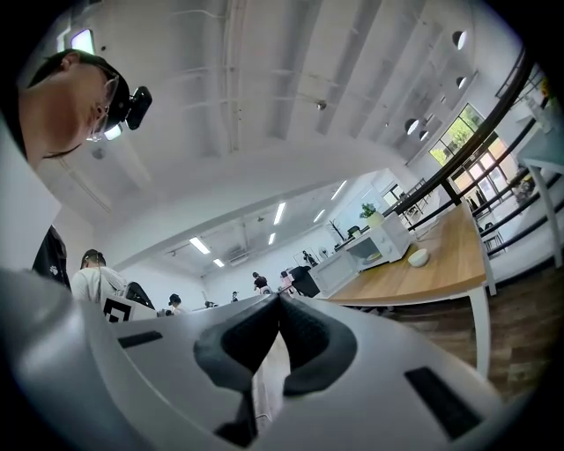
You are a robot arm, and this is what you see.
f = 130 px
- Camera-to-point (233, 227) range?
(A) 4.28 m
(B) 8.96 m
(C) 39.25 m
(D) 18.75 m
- (A) 4.28 m
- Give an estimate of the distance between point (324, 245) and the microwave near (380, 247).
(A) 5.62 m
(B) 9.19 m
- (A) 5.62 m
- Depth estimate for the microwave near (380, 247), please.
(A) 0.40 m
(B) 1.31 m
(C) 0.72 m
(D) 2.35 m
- (C) 0.72 m
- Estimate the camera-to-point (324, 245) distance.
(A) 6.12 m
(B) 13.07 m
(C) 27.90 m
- (A) 6.12 m
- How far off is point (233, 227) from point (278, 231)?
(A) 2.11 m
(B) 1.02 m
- (A) 2.11 m
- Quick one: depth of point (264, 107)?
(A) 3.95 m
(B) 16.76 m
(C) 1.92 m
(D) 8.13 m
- (C) 1.92 m
